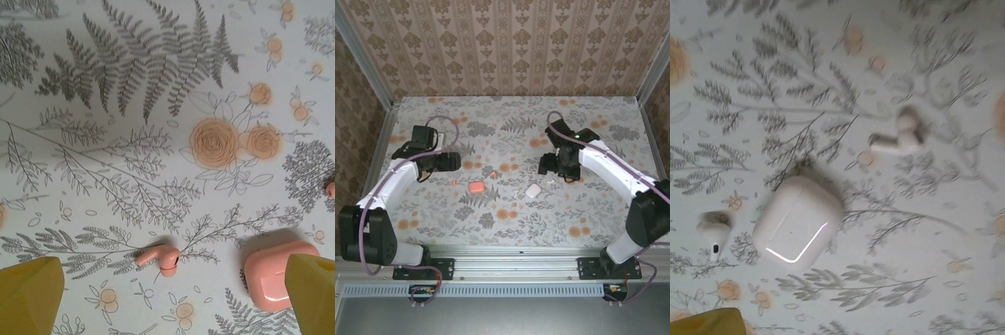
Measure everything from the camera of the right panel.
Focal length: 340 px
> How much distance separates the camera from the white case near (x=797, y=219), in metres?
0.203 metres.
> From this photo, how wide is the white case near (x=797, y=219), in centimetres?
4.4 centimetres.
